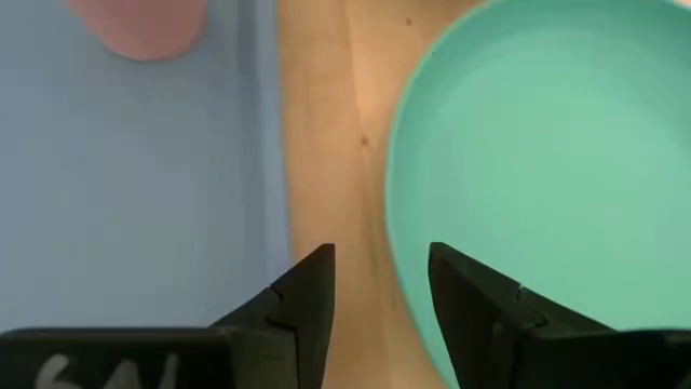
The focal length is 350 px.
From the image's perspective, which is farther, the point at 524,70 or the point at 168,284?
the point at 524,70

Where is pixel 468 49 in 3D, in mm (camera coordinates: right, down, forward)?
(64, -79, 188)

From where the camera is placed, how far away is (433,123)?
18.4 centimetres

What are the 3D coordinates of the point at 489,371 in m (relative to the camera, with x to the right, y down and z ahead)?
(0.028, 0.035, 0.070)

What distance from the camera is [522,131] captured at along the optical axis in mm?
196

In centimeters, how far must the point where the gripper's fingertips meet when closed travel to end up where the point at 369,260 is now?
6.4

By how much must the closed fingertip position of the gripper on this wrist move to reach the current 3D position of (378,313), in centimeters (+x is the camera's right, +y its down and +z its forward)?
(0.4, 3.7, 5.6)

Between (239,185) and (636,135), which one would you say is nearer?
(239,185)

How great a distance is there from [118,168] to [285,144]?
0.080 meters

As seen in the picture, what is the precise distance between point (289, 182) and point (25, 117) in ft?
0.424

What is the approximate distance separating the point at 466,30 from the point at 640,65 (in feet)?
0.375

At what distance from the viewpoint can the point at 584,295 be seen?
7.11 inches

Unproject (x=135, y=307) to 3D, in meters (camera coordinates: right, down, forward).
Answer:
(-0.092, 0.048, 0.149)

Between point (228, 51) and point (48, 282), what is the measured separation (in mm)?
138

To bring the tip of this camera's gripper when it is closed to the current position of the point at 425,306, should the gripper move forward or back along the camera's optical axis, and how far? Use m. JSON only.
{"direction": "forward", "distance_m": 0.053}

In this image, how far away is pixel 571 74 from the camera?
207 millimetres

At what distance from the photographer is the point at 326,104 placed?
0.193 meters

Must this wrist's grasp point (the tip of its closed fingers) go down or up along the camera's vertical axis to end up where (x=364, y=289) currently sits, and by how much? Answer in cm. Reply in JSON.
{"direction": "down", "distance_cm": 2.6}

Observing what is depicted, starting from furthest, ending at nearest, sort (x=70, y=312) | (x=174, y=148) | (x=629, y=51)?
(x=629, y=51) → (x=174, y=148) → (x=70, y=312)

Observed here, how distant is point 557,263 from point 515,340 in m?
0.149

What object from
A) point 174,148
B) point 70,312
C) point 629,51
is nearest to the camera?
point 70,312

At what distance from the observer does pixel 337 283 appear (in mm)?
166

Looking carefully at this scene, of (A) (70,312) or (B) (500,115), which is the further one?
(B) (500,115)

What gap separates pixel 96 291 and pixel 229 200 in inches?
2.63

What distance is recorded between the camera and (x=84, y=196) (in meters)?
0.159

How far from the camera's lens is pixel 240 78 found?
187 millimetres

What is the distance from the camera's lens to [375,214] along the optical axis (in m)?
0.179
